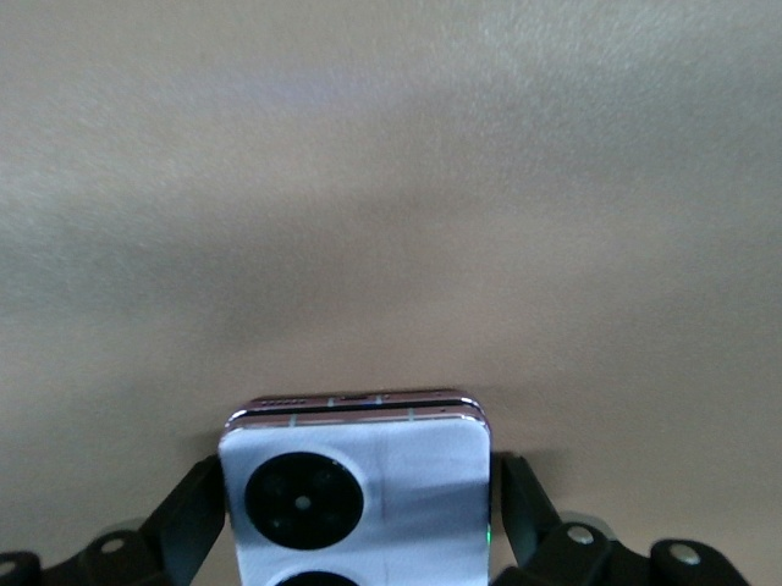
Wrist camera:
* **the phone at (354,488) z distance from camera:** 13 centimeters
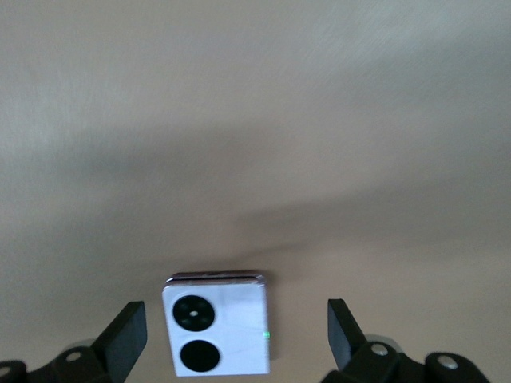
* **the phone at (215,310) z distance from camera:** 22 centimeters
